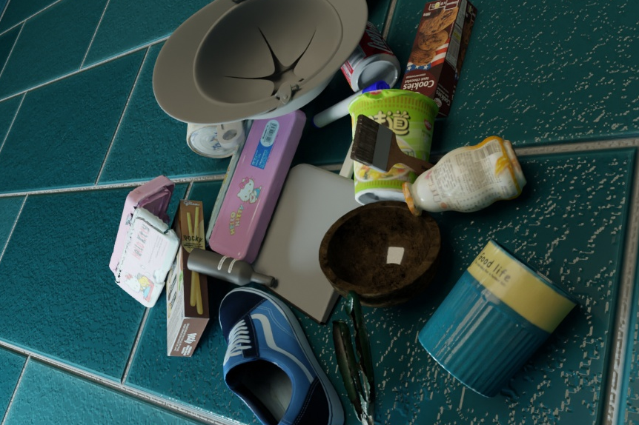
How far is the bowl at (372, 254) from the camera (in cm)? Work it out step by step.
Opposite edges: (318, 253), (440, 253)
Physical size ≈ 12.3 cm
Size in pixels = 440 − 318 = 122 px
Focal length ≈ 680 px
Distance from the camera = focal length × physical size / size in pixels = 680 × 12.3 / 122 = 68.6 cm
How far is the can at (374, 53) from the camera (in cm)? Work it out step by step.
Opposite edges: (364, 31), (397, 82)
Physical size ≈ 7.6 cm
Size in pixels = √((397 − 364)² + (82 − 31)²) = 61 px
Distance from the camera = focal length × physical size / size in pixels = 680 × 7.6 / 61 = 84.7 cm
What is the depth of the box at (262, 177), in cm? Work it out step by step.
Opposite edges: (278, 116), (227, 256)
Physical size ≈ 20.1 cm
Size in pixels = √((278 − 227)² + (256 − 116)²) = 149 px
Distance from the camera = focal length × physical size / size in pixels = 680 × 20.1 / 149 = 91.7 cm
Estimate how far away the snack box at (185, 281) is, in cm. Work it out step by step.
Opposite edges: (187, 199), (187, 356)
Physical size ≈ 21.3 cm
Size in pixels = 356 − 199 = 157 px
Distance from the camera = focal length × physical size / size in pixels = 680 × 21.3 / 157 = 92.3 cm
